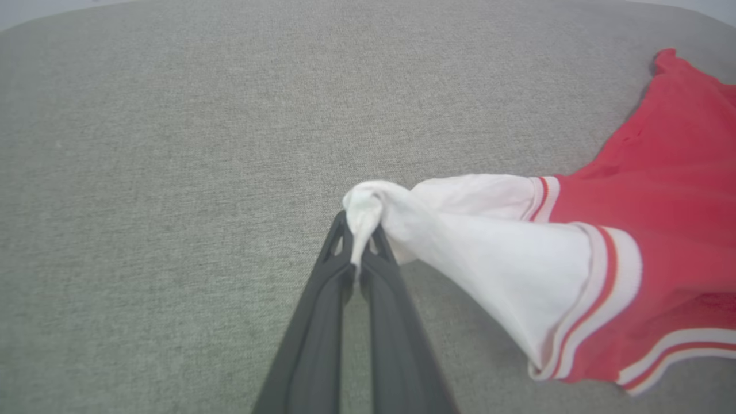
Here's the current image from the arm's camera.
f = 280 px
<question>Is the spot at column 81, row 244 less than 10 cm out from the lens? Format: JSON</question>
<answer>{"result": false}</answer>
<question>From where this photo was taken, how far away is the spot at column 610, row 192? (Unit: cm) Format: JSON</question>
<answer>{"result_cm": 16.4}</answer>
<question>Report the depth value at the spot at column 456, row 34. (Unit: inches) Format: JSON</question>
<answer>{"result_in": 10.5}</answer>
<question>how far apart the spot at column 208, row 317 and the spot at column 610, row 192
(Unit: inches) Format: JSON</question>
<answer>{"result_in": 9.1}</answer>
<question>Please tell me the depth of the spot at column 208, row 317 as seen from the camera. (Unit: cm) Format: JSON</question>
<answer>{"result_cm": 12.8}</answer>
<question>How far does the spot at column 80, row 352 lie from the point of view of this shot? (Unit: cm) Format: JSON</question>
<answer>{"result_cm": 11.7}</answer>
